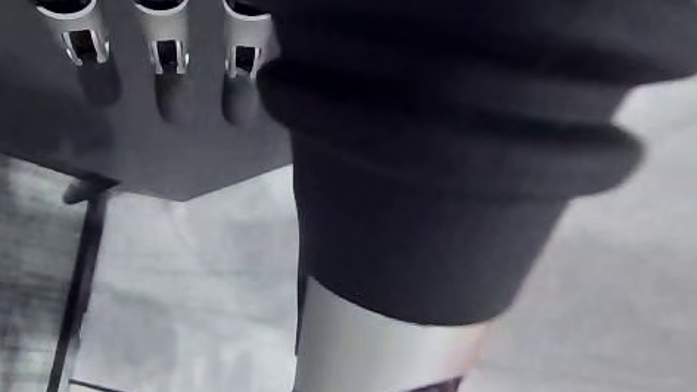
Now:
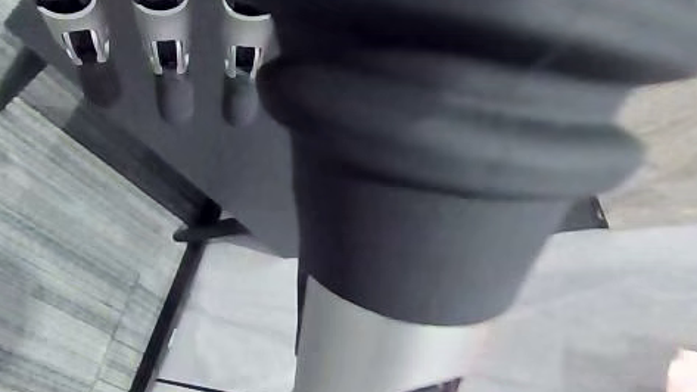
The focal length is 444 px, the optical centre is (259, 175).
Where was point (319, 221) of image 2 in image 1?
on the gripper
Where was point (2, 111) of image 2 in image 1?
out of view
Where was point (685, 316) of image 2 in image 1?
out of view
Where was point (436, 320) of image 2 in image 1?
on the gripper
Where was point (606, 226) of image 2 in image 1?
hidden
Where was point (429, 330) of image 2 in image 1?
on the gripper
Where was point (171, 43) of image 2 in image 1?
on the gripper
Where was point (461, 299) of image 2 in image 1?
on the gripper
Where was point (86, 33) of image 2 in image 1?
on the gripper
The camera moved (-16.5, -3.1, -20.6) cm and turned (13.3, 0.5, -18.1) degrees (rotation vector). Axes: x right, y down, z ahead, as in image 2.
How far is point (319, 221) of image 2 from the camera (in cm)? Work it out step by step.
In image 1: it moves with the camera, so can't triangulate
Depth ≈ 6.6 cm
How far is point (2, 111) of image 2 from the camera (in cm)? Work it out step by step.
In image 1: out of view, so can't triangulate
Depth ≈ 66.2 cm
